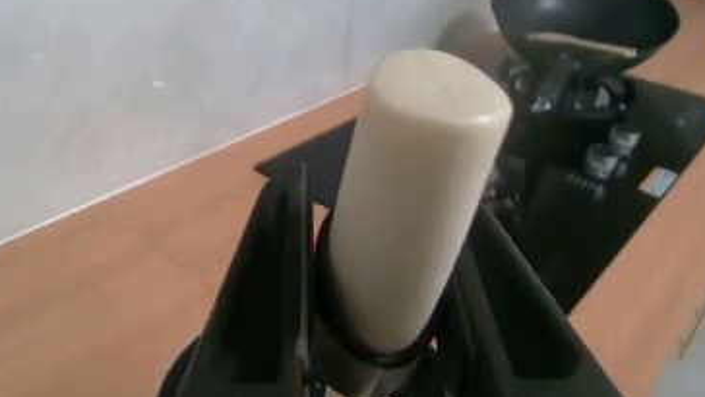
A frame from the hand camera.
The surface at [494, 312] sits 86 mm from the camera.
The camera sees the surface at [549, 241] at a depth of 736 mm.
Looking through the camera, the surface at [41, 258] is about 636 mm away.
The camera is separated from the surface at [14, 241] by 660 mm.
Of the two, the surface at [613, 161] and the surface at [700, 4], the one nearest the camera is the surface at [613, 161].
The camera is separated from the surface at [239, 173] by 819 mm.
